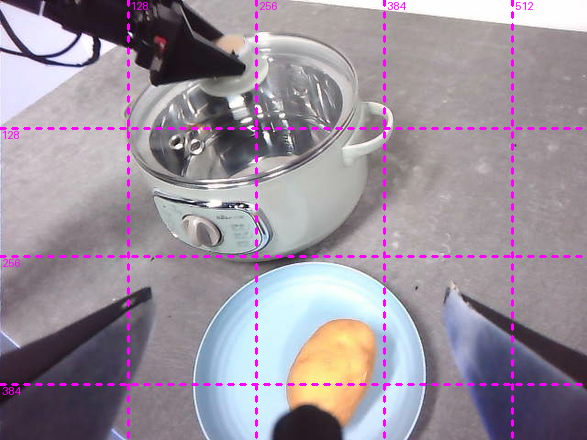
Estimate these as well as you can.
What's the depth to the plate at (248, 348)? about 39.4 centimetres
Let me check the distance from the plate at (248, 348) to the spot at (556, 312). about 28.3 centimetres
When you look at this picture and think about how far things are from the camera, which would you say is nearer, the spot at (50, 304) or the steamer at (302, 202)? the steamer at (302, 202)
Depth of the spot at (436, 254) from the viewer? about 43.2 centimetres
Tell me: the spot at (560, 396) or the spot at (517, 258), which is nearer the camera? the spot at (560, 396)
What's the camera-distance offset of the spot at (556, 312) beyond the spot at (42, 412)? about 29.9 centimetres
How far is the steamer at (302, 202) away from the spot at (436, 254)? about 15.6 centimetres
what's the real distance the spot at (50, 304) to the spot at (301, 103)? about 37.1 centimetres
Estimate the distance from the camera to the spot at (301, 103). about 50.6 centimetres
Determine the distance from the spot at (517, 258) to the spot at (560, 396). about 37.4 centimetres
